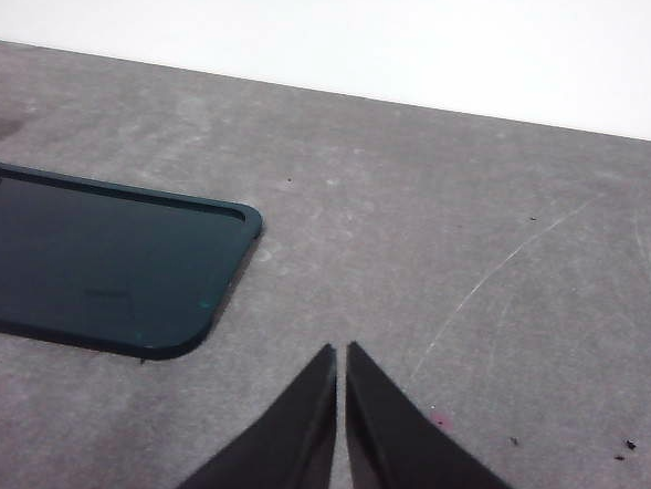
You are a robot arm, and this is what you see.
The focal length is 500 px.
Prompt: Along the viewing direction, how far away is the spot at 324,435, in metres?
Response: Estimated at 0.097 m.

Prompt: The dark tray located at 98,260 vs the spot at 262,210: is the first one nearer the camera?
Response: yes

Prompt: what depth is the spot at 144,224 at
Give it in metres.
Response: Roughly 0.367 m.

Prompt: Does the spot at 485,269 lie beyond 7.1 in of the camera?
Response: yes

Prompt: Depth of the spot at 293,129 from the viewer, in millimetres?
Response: 559 mm, roughly.

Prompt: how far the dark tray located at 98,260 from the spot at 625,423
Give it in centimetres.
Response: About 32.2 cm apart.

